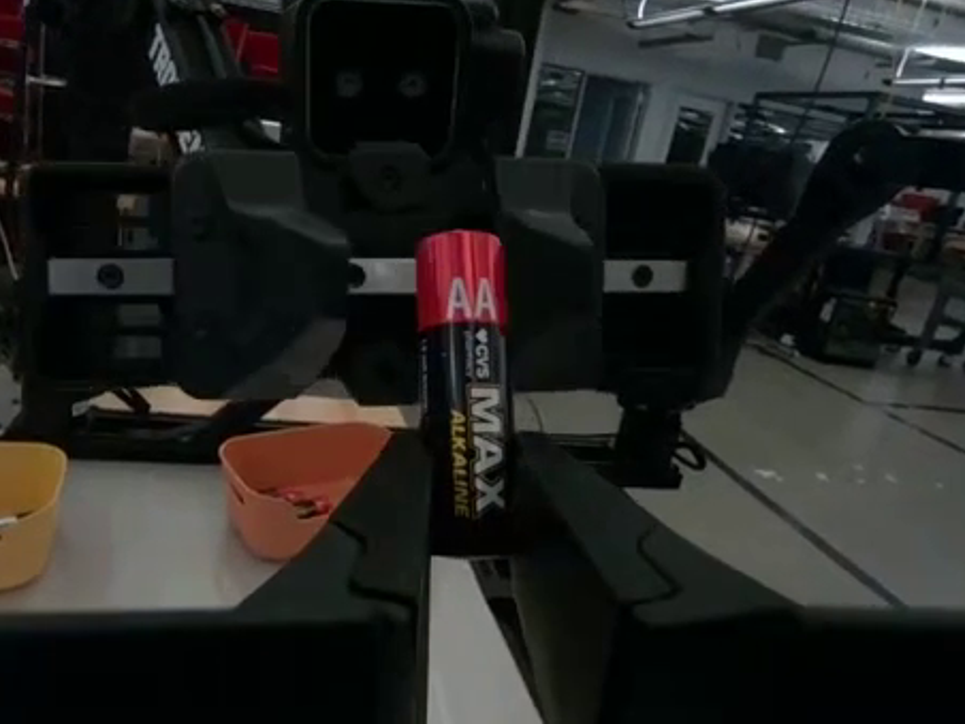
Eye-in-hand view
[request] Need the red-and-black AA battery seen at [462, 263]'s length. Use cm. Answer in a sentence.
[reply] End to end, the red-and-black AA battery seen at [462, 263] spans about 5.2 cm.
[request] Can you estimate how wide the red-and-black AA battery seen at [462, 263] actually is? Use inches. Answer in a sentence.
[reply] The width across the red-and-black AA battery seen at [462, 263] works out to 0.5 in.
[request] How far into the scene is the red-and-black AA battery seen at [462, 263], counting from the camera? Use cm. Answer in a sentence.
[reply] Along the camera's viewing axis, the red-and-black AA battery seen at [462, 263] is 11.3 cm out.
